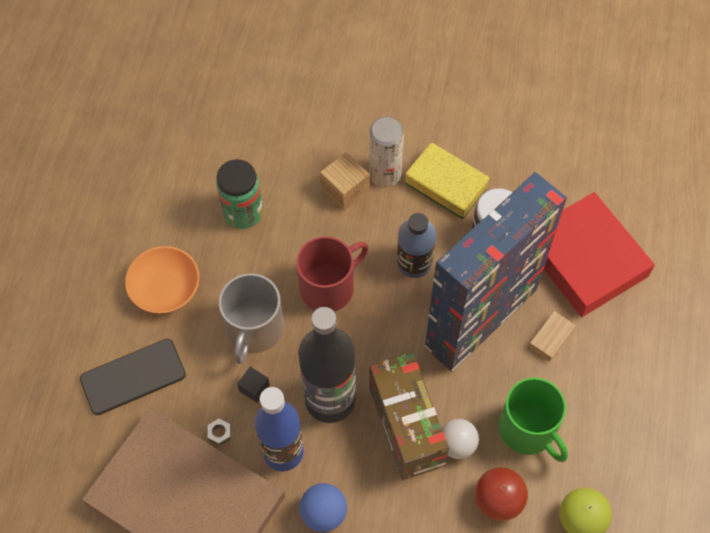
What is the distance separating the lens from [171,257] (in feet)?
5.82

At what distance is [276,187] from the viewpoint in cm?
184.4

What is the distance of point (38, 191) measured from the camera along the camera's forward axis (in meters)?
1.84

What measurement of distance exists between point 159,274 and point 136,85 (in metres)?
0.37

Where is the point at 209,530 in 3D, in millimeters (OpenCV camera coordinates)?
(-202, 366, 1566)

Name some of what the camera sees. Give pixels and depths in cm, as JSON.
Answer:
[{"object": "phone", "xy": [132, 377], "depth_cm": 169.3}, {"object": "box", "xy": [179, 485], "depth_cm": 159.5}]

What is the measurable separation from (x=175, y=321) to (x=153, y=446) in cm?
21.2

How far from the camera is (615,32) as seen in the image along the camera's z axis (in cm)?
197.8

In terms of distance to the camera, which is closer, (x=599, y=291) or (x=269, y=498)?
(x=269, y=498)

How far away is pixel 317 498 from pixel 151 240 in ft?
1.70

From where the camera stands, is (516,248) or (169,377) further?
(169,377)

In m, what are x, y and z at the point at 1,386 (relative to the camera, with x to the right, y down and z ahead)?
(-0.531, 0.181, 1.696)

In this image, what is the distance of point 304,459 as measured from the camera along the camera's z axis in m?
1.64

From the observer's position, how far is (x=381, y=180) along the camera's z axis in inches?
71.76

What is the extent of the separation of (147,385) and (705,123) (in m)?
1.01

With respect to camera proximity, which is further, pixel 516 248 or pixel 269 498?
pixel 269 498

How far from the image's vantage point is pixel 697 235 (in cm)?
180.1

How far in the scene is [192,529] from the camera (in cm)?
156.7
